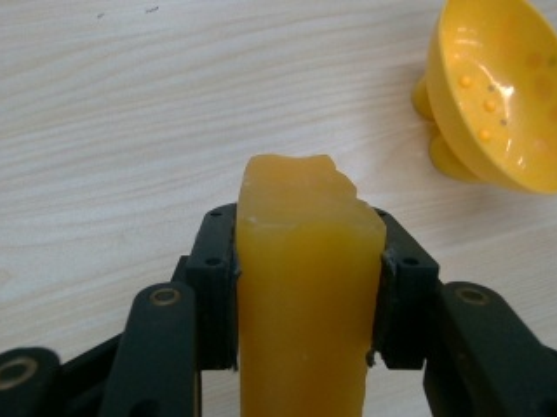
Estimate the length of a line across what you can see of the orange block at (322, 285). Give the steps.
Physical span ≈ 3.0 cm
Opposite edges: (237, 285), (378, 285)
Span in the image = 378 - 237 = 141 px
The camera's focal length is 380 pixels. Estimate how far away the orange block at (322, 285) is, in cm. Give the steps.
Depth = focal length * physical span / span in the image = 380 * 3.0 / 141 = 8.1 cm
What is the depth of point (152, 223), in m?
0.206
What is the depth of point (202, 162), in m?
0.218
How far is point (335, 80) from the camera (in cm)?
24.1
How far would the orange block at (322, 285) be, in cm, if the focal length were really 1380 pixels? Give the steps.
Depth = focal length * physical span / span in the image = 1380 * 3.0 / 141 = 29.4 cm
